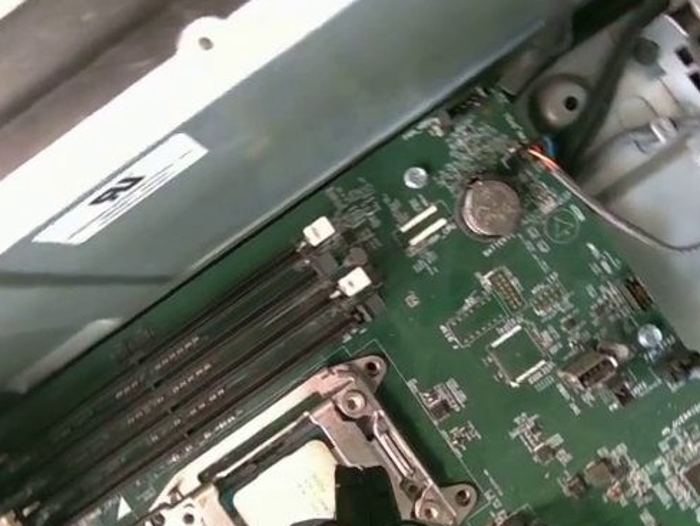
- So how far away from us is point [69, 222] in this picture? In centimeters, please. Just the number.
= 9.1
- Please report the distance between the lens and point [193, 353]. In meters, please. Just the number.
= 0.199
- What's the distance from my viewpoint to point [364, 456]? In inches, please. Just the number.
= 7.7
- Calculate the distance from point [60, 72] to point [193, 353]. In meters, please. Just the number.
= 0.156
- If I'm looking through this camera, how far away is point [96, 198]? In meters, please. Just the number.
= 0.090
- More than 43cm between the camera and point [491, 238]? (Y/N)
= N.
